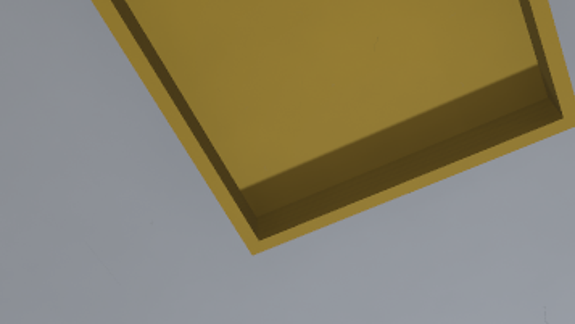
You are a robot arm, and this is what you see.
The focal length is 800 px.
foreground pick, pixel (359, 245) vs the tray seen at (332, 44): The tray seen at (332, 44)
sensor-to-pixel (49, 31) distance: 31.1 centimetres
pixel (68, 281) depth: 38.4 centimetres
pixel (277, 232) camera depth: 35.4 centimetres
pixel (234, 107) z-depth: 33.5 centimetres
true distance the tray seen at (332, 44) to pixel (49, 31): 11.3 centimetres
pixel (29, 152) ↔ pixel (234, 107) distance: 9.2 centimetres
